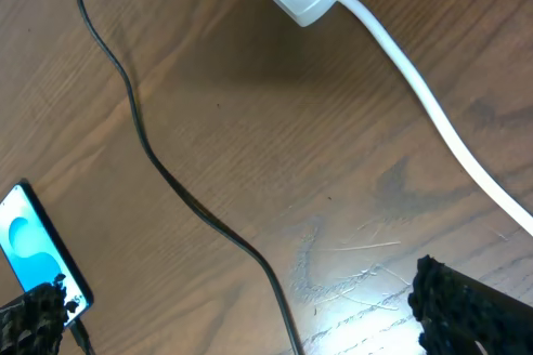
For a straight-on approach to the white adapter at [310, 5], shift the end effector 0.059 metres to the right and 0.078 metres up.
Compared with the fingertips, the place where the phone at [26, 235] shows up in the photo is higher.
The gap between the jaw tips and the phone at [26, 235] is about 0.353 metres.
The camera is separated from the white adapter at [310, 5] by 0.244 metres.
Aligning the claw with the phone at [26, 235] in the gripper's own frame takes 0.214 metres to the left and 0.143 metres down.
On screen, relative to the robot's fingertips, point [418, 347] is lower.
